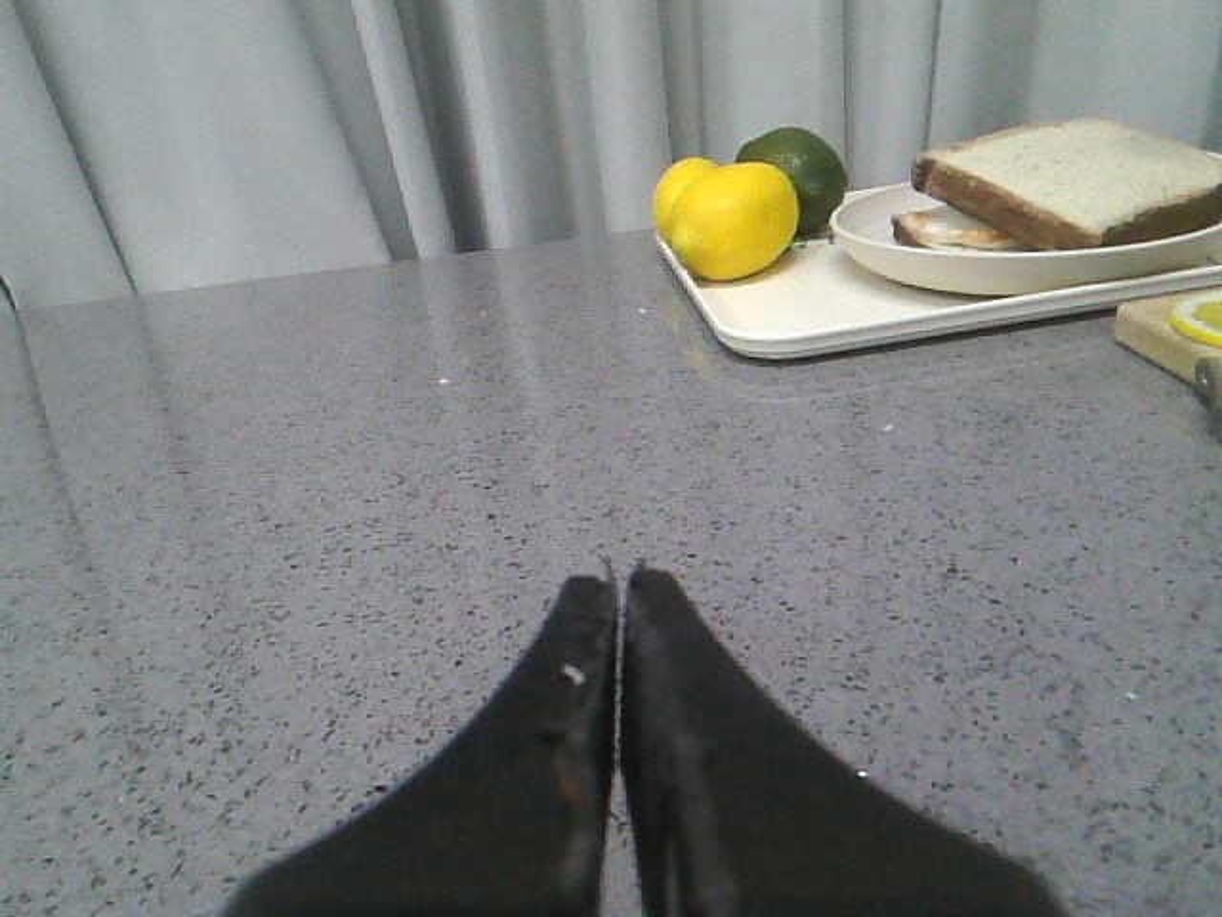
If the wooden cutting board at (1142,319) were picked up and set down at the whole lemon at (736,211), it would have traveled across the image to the left.
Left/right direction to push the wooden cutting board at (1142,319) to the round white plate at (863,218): left.
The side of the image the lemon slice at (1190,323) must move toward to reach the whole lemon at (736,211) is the left.
